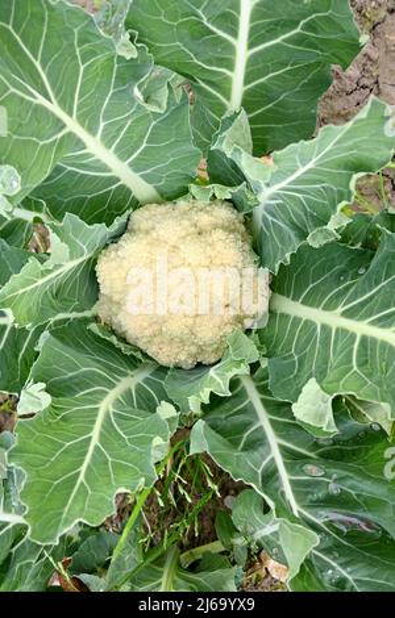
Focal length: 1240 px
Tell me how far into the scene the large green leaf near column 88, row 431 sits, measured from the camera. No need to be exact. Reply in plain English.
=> Approximately 107cm.
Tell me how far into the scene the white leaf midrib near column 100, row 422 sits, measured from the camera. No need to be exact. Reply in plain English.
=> Approximately 108cm.
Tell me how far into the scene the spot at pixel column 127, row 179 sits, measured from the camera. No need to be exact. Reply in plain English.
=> Approximately 113cm.
